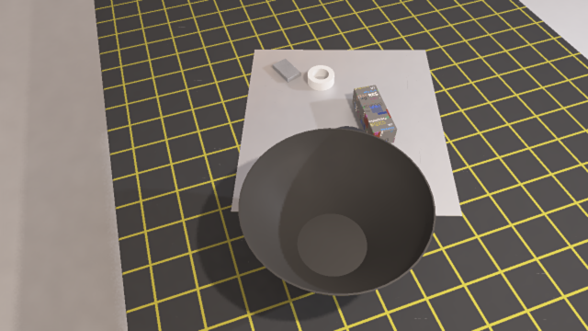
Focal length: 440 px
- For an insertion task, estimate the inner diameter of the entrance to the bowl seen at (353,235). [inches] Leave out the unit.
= 9.6
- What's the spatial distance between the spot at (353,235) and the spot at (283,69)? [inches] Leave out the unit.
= 15.4
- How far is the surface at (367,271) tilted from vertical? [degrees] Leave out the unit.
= 35
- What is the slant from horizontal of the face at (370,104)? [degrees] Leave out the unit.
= 0
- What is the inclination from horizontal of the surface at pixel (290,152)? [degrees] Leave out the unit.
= 65
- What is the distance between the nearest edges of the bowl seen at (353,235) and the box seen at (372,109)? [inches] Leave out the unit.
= 4.2
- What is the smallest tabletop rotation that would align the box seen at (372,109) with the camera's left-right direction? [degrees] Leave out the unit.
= 78
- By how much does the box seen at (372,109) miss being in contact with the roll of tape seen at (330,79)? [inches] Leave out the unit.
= 2.3
